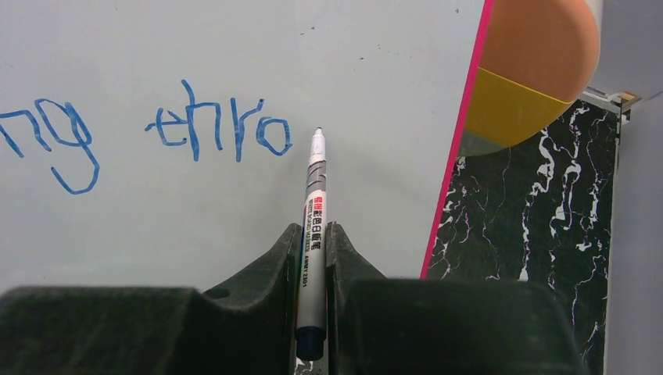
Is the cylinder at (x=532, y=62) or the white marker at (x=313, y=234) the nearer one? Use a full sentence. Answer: Comparing the cylinder at (x=532, y=62) and the white marker at (x=313, y=234), the smaller distance from the camera belongs to the white marker.
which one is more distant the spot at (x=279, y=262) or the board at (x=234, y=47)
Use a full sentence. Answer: Between the spot at (x=279, y=262) and the board at (x=234, y=47), the more distant from the lens is the board at (x=234, y=47).
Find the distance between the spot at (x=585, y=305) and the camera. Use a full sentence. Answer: The spot at (x=585, y=305) lies at roughly 40.3 cm from the camera.
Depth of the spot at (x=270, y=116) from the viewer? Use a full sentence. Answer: From where the picture was taken, the spot at (x=270, y=116) is about 21.3 cm away.
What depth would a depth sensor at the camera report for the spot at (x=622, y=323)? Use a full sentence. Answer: The spot at (x=622, y=323) appears at a camera distance of 40.0 cm.
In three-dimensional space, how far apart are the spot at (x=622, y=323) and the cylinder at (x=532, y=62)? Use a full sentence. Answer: The spot at (x=622, y=323) and the cylinder at (x=532, y=62) sit about 35.6 cm from each other.
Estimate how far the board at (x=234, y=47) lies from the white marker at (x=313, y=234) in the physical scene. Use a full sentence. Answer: As the crow flies, the white marker at (x=313, y=234) to the board at (x=234, y=47) is 12.0 cm.
